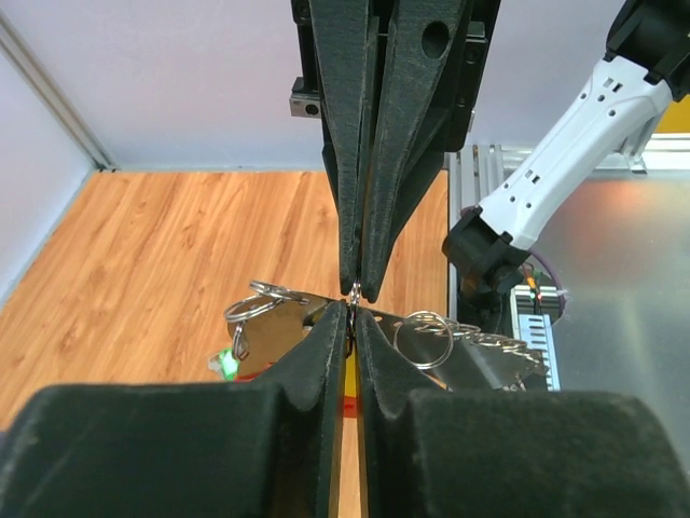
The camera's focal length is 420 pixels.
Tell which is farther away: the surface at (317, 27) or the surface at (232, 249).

surface at (232, 249)

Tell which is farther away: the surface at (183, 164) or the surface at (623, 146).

surface at (183, 164)

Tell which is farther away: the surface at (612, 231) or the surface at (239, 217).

surface at (239, 217)

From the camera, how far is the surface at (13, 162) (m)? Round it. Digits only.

0.72

